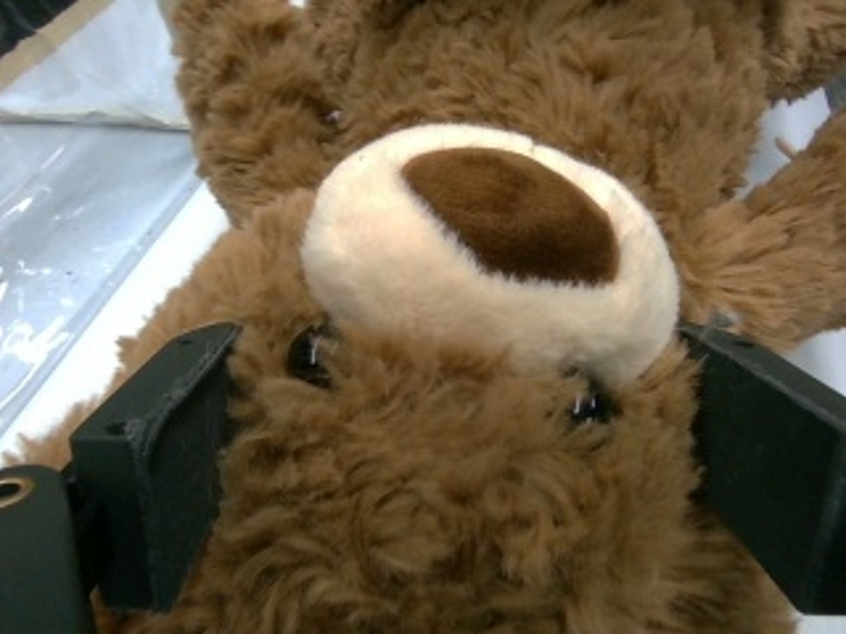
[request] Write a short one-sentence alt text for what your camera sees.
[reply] A fluffy brown teddy bear lies upside down in view between two dark gripper jaws.
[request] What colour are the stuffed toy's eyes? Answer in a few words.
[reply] Shiny black
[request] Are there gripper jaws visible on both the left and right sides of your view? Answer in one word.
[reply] Yes
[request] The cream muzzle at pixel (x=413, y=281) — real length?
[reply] Maybe 0.055 meters.
